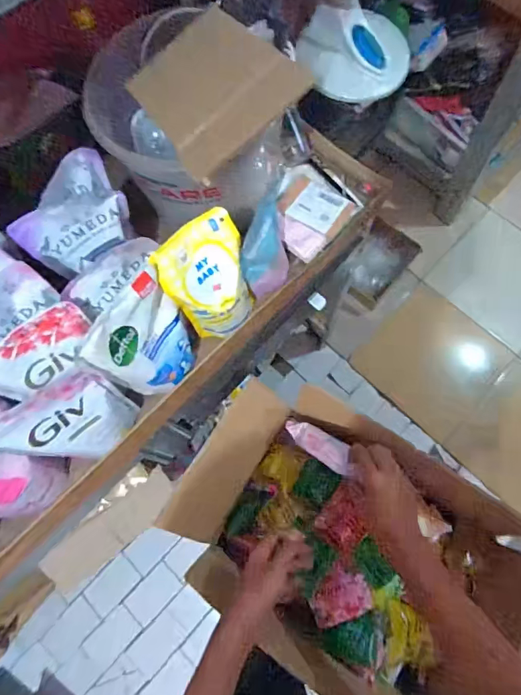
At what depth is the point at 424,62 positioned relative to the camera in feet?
3.995

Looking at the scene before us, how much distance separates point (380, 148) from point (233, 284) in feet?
4.001

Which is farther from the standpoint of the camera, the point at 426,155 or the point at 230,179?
the point at 426,155

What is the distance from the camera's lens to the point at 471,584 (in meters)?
0.645

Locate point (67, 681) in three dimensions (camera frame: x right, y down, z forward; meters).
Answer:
(-0.507, 0.881, 1.226)

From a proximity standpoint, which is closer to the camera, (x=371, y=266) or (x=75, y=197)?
(x=75, y=197)

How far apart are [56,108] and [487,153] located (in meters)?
1.195

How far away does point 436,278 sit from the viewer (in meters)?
1.613

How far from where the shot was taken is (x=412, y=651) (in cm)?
62.9

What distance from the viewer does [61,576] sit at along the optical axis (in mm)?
1286

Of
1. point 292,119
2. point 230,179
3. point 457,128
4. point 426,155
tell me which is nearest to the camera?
point 230,179

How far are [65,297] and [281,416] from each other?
1.319 feet

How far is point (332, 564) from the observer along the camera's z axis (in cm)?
65.0

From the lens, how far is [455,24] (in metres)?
1.136

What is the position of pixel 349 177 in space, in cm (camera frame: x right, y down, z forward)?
(15.3, -29.3, 73.4)

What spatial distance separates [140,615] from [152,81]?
1.337m

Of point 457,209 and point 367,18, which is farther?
point 457,209

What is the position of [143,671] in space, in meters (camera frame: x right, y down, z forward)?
(-0.316, 0.880, 1.250)

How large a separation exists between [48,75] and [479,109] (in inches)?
44.60

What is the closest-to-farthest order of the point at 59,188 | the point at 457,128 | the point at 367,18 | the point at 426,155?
the point at 59,188 → the point at 367,18 → the point at 457,128 → the point at 426,155

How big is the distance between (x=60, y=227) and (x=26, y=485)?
31.9 centimetres

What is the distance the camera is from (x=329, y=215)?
68.7cm

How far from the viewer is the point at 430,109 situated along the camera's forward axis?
1317 millimetres
